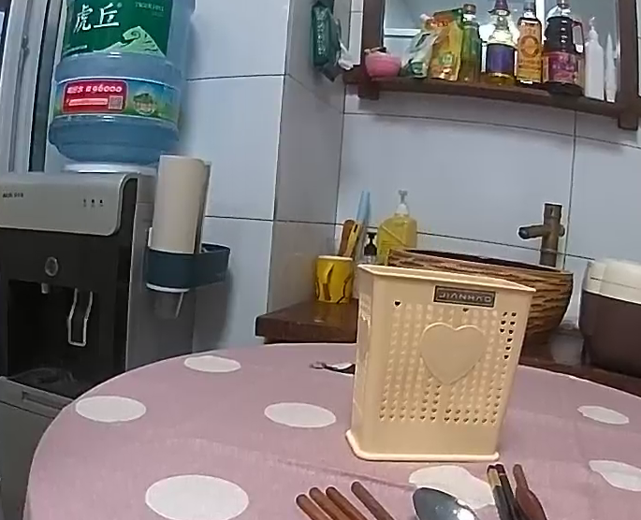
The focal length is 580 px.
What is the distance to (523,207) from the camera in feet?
4.45

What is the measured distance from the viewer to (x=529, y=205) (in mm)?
1350

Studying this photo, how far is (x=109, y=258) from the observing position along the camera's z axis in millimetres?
918

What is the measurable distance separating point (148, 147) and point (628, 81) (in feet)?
3.64

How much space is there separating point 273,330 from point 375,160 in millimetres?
606

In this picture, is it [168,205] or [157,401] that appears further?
[168,205]

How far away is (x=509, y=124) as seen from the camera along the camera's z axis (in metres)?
1.36

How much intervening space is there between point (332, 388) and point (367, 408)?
0.20 metres

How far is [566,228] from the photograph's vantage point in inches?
52.13

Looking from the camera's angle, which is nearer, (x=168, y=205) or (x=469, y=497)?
(x=469, y=497)

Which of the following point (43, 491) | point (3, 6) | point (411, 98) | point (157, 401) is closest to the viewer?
point (43, 491)

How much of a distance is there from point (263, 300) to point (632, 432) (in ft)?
2.47

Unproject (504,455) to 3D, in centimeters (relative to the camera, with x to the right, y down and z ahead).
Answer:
(17.0, 17.0, 47.9)

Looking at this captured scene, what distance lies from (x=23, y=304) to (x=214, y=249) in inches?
15.54

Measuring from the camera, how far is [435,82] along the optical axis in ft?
4.34

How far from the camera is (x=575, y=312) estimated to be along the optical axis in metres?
1.29

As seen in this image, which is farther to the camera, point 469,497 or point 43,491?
point 469,497

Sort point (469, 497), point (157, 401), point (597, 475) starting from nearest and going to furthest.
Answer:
1. point (469, 497)
2. point (597, 475)
3. point (157, 401)

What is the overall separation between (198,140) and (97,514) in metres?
0.96

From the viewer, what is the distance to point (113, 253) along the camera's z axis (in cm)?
91.4

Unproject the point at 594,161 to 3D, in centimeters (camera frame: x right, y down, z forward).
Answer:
(67.4, -26.8, 129.5)

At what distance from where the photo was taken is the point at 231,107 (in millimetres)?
1146

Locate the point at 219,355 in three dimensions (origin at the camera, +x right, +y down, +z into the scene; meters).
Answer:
(-0.133, 0.125, 0.737)
